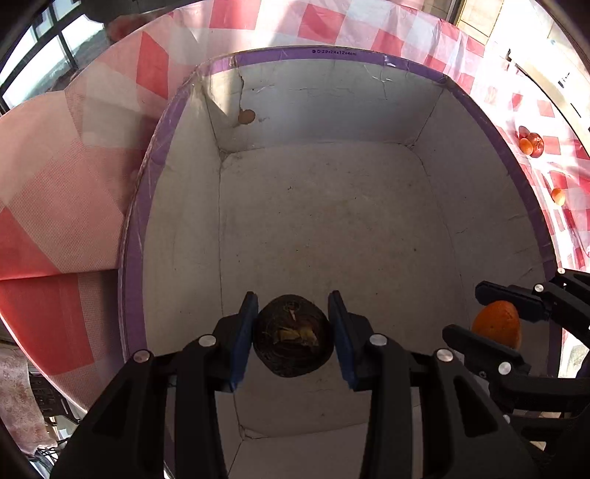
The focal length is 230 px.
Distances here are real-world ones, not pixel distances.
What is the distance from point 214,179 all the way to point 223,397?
19.0 centimetres

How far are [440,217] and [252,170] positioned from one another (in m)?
0.210

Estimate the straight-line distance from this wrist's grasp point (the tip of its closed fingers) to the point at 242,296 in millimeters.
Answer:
70

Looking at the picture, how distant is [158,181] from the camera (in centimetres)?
10.2

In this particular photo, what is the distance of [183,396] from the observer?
5.0 cm

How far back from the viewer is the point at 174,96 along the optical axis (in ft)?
0.361

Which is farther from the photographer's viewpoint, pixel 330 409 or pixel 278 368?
pixel 330 409

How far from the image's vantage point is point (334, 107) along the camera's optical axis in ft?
0.651

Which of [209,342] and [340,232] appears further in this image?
[340,232]

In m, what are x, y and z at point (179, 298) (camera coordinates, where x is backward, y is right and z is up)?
(-0.115, -0.065, -0.031)

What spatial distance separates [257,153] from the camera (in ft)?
0.760

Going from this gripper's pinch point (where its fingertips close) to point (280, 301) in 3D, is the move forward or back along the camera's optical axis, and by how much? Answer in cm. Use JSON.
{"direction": "back", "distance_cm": 2.1}

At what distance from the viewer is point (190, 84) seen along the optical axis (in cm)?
12.3

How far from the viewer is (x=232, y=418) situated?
0.458 ft

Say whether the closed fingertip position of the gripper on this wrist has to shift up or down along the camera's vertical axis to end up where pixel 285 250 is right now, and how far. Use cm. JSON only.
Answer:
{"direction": "up", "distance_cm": 2.8}

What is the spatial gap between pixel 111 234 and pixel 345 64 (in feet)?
0.700

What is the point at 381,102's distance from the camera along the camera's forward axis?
0.190 m

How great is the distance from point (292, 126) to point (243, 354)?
0.701 feet

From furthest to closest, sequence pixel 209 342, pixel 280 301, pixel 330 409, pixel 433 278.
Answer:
pixel 433 278 → pixel 330 409 → pixel 280 301 → pixel 209 342

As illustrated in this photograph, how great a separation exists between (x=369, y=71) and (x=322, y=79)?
0.046m

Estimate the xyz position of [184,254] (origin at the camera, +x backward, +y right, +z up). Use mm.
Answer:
(-128, -67, -7)

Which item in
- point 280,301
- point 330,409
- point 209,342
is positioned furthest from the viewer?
point 330,409

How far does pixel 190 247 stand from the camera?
5.48 inches

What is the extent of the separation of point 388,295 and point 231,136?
216mm

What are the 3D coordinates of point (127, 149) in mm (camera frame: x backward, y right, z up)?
(-101, -99, 56)

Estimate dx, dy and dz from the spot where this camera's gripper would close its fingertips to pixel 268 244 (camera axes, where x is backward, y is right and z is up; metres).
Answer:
(-0.070, -0.023, 0.033)
